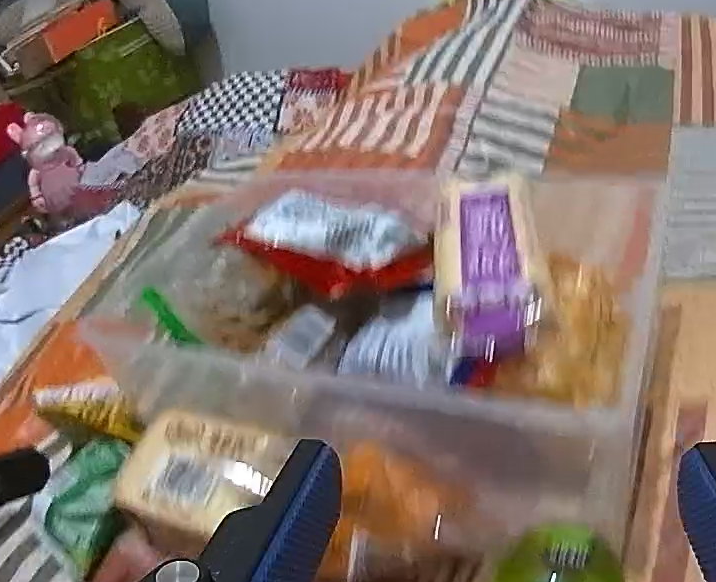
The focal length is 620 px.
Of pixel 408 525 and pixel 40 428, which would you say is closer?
pixel 408 525

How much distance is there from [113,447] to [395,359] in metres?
0.17

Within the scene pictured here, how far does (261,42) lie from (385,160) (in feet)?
4.61

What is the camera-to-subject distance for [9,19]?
1.53 meters

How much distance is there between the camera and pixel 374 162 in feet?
1.90

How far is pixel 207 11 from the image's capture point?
1668 mm

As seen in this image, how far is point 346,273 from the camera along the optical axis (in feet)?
0.94

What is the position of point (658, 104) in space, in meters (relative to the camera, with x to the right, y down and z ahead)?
(0.305, -0.200, 0.570)

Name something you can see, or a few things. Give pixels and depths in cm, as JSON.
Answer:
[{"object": "bin", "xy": [383, 398], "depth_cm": 19.7}, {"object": "purple pack", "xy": [488, 249], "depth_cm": 23.4}]

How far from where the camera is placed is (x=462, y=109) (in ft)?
1.94

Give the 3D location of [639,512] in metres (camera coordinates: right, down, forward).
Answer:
(0.107, 0.088, 0.213)

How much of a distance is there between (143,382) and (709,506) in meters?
0.25

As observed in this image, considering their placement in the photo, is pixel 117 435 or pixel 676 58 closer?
pixel 117 435

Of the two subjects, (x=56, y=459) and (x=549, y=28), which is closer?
(x=56, y=459)

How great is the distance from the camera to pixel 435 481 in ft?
0.62

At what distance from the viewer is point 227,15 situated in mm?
1763

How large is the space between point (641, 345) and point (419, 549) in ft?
0.31

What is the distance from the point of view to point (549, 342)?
0.21 meters
